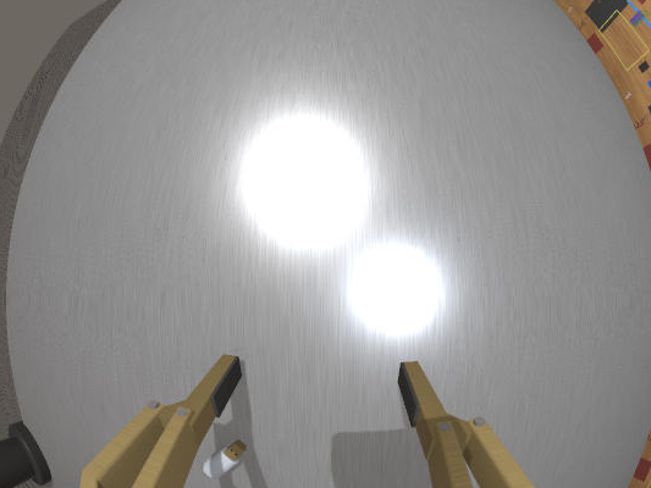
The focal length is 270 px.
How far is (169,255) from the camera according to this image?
6.02 inches

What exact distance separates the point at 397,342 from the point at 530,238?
116 millimetres

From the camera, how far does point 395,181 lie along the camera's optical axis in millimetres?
156

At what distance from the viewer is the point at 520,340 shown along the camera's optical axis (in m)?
0.134

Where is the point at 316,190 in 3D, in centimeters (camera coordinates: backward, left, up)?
(-15.6, 0.5, 3.1)

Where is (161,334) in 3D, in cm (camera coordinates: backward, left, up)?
(-14.4, 10.5, -5.6)

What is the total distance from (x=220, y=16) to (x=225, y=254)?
0.847 feet

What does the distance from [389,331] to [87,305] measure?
222 millimetres

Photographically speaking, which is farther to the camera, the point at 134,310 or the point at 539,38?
the point at 539,38

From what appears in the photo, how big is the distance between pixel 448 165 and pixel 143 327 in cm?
22.7

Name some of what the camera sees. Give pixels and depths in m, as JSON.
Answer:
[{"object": "plug", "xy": [224, 459], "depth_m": 0.118}]

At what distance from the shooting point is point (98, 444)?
0.415 feet

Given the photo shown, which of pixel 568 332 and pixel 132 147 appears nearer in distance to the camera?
pixel 568 332

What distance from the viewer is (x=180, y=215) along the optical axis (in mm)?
158

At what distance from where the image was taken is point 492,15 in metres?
0.195

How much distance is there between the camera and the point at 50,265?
0.157 m

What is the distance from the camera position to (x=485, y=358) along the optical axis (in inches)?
5.26

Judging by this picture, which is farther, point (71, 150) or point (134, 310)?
point (71, 150)
